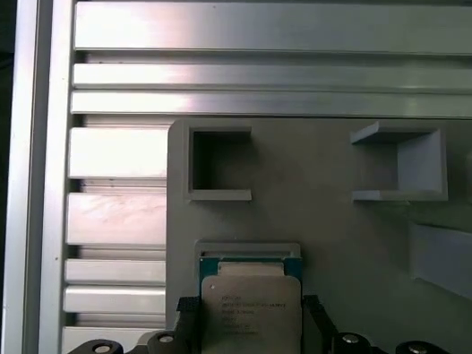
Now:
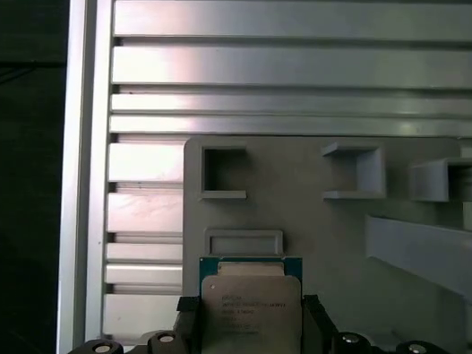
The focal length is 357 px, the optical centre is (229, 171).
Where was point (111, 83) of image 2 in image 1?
[73, 50]
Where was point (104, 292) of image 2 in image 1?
[62, 324]
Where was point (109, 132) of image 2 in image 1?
[71, 113]
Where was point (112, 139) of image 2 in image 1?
[74, 122]
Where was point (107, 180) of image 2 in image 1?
[68, 176]
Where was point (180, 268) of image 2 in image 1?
[162, 291]
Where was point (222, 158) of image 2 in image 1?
[219, 147]
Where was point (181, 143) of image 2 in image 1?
[165, 128]
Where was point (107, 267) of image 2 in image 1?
[67, 291]
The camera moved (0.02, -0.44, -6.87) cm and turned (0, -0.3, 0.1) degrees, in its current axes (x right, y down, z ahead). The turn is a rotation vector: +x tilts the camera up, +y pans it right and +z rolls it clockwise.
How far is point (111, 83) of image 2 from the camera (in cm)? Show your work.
Match in image 1: (73, 50)
Lens distortion: small
Without the rotation = (73, 50) rotated by (0, 0.3, -0.1) degrees = (75, 51)
Shift in x = 75 - 111 = -36 px
Pixels from centre = 75 - 229 = -154 px
Depth = (focal length * move right - pixels from centre * move ahead) / shift = (357 * 0.02 - (-154) * (-6.87)) / (-36) = (7.14 - 1057.98) / (-36) = -1050.84 / (-36) = 29.2 cm
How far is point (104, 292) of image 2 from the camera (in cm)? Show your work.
Match in image 1: (62, 324)
Lens distortion: small
Without the rotation = (62, 324) rotated by (0, 0.3, -0.1) degrees = (65, 324)
Shift in x = 65 - 104 = -39 px
Pixels from centre = 65 - 229 = -164 px
Depth = (focal length * move right - pixels from centre * move ahead) / shift = (357 * 0.02 - (-164) * (-6.87)) / (-39) = (7.14 - 1126.68) / (-39) = -1119.54 / (-39) = 28.7 cm
